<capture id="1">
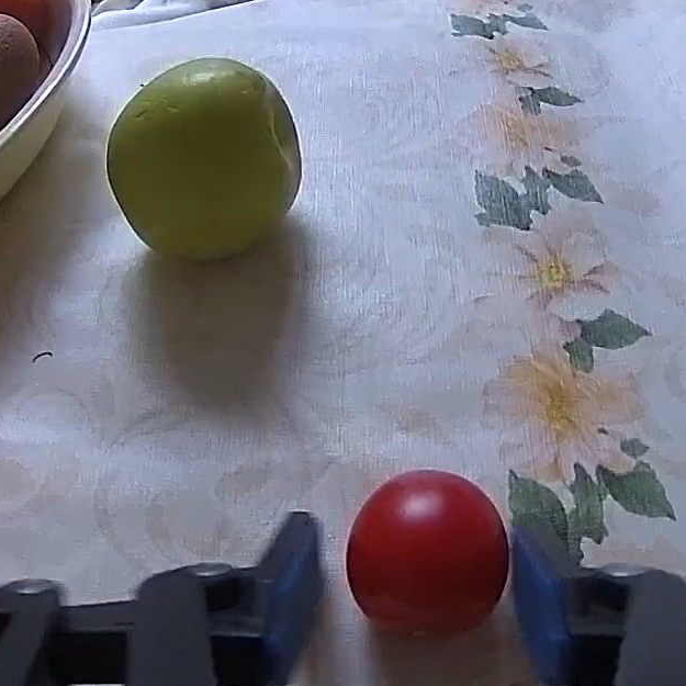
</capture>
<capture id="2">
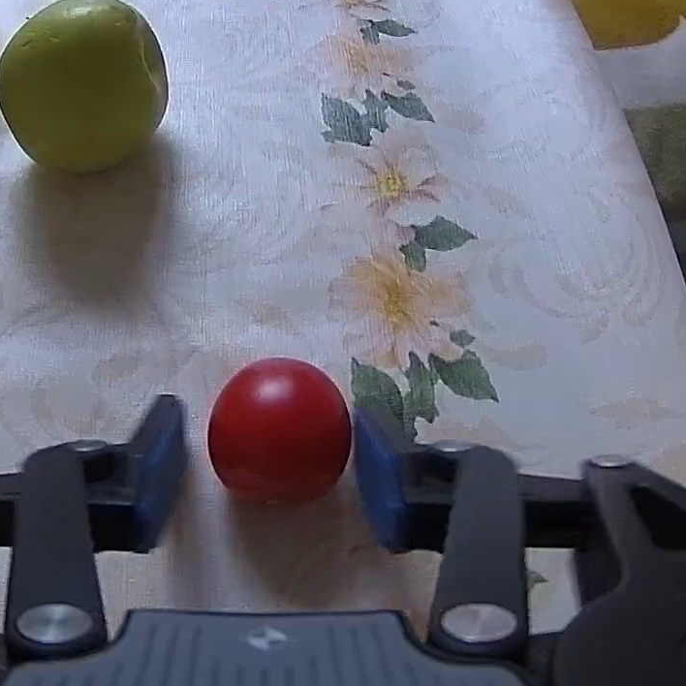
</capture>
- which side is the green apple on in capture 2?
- left
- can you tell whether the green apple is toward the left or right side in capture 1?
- left
